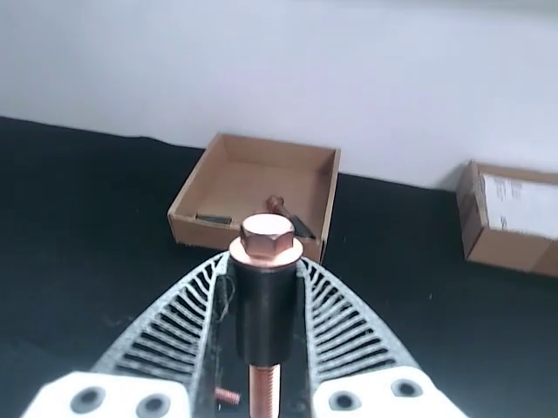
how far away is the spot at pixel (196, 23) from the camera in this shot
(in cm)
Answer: It's roughly 46.2 cm from the lens.
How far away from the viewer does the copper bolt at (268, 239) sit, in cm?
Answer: 12.0 cm from the camera.
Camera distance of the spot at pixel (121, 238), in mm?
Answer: Maybe 461 mm.
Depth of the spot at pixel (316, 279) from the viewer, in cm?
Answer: About 12.0 cm.
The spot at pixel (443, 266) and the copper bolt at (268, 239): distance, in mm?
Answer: About 352 mm, straight-line.
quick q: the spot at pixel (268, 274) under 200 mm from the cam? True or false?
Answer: true
